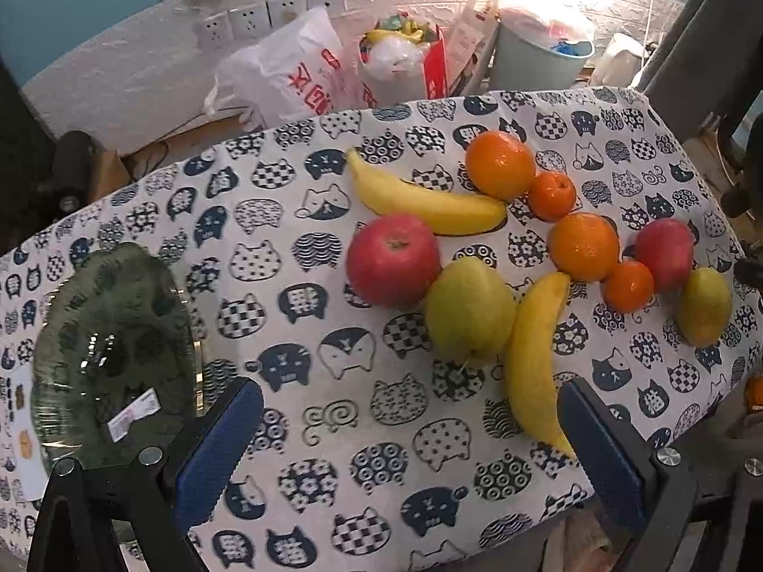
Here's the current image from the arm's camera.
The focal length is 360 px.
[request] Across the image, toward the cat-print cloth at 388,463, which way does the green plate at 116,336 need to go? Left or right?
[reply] right
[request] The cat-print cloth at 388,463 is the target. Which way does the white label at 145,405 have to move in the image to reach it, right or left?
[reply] right
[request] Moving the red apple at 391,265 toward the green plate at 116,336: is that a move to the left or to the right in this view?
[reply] left
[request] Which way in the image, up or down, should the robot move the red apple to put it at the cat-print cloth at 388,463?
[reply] down
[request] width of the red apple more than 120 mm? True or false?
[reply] false
